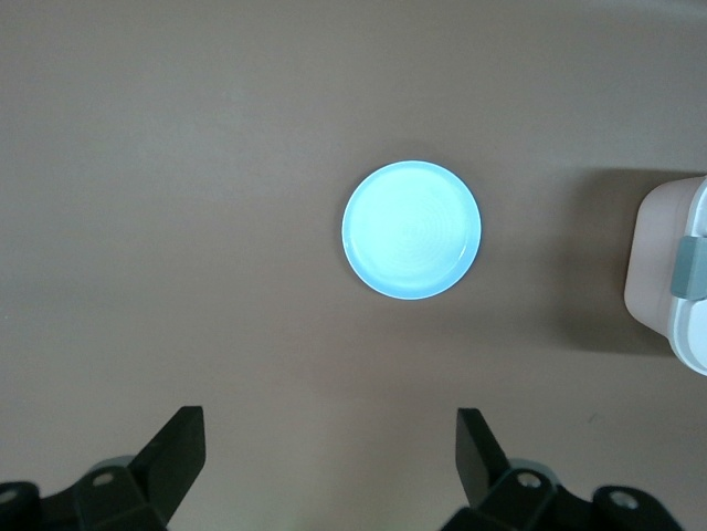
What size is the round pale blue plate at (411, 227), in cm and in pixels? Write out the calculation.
Physical size: about 18.6 cm
Edges: (412, 160), (412, 299)
Apparent size = 299 - 160 = 139 px
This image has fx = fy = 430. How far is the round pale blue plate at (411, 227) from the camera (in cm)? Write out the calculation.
Distance = focal length * physical size / apparent size = 430 * 18.6 / 139 = 57.5 cm
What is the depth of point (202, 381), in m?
0.639
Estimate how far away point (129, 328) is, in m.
0.628
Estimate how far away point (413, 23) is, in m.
0.549
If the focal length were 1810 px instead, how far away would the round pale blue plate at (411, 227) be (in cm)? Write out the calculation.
Distance = focal length * physical size / apparent size = 1810 * 18.6 / 139 = 242.2 cm
